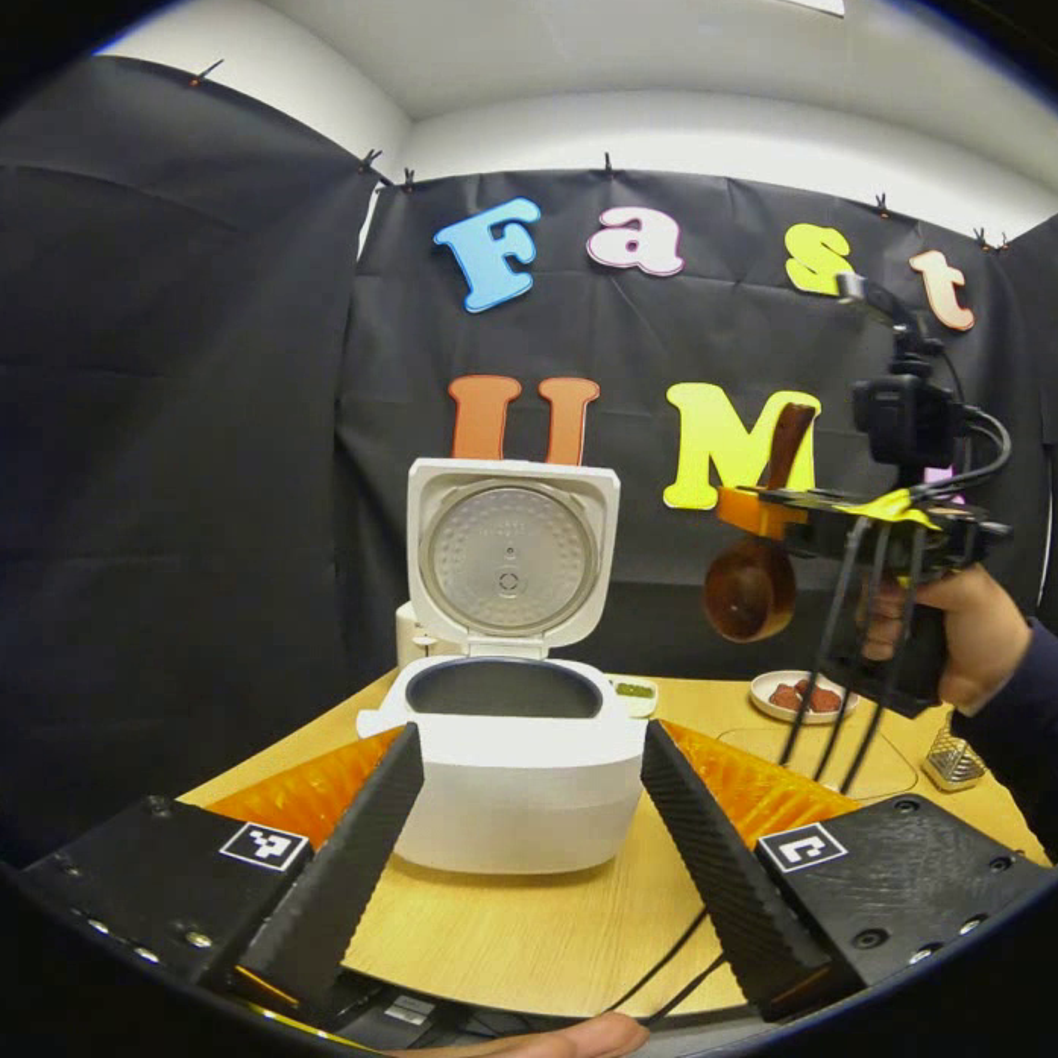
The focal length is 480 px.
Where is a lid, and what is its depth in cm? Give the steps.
Position in the image: (509, 521)
Opposite edges: (407, 555), (610, 561)
Apparent span = √((610 - 407)² + (561 - 555)²) = 203 px
Real span ≈ 22.3 cm
Depth = focal length × real span / apparent span = 480 × 22.3 / 203 = 52.7 cm
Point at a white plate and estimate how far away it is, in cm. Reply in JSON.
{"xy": [771, 680], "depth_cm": 73.6}
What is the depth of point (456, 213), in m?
0.953
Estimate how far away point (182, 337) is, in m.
0.592
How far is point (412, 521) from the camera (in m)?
0.491
